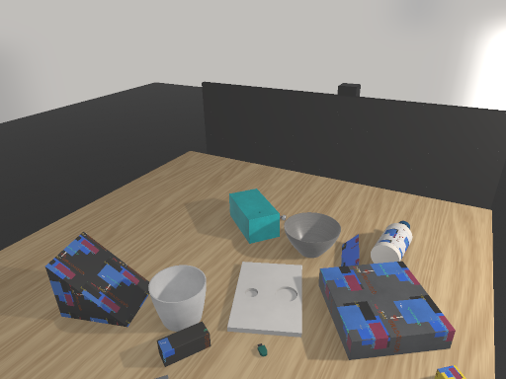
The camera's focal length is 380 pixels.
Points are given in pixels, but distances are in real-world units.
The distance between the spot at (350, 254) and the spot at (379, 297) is 17.4cm.
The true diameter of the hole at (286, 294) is 4.5cm.
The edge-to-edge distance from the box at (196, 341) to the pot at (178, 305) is 1.6cm.
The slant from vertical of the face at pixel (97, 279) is 49°.
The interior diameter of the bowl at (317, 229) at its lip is 13.0cm.
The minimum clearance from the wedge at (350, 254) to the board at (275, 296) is 8.6cm.
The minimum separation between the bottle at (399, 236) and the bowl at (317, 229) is 7.7cm.
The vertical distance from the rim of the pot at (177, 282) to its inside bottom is 8.1cm.
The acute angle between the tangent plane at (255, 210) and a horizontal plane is 0°.
